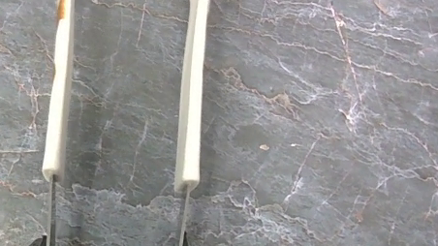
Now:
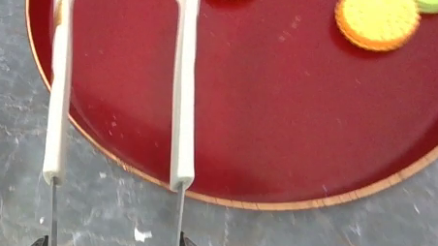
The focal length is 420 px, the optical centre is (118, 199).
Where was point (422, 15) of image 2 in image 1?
out of view
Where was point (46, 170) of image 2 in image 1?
moved
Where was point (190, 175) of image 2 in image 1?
moved
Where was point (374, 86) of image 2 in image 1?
out of view
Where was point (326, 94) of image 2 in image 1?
out of view
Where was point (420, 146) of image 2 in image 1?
out of view
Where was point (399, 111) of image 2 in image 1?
out of view
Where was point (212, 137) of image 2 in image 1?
out of view
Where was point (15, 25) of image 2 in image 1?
out of view
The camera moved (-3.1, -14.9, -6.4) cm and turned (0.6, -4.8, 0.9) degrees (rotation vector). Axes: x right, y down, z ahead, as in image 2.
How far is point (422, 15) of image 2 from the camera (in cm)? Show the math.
Same point in image 1: out of view, so can't triangulate
Estimated depth ≈ 27.8 cm
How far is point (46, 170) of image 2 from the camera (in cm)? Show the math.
Same point in image 1: it moved, so can't triangulate
Estimated depth ≈ 13.6 cm
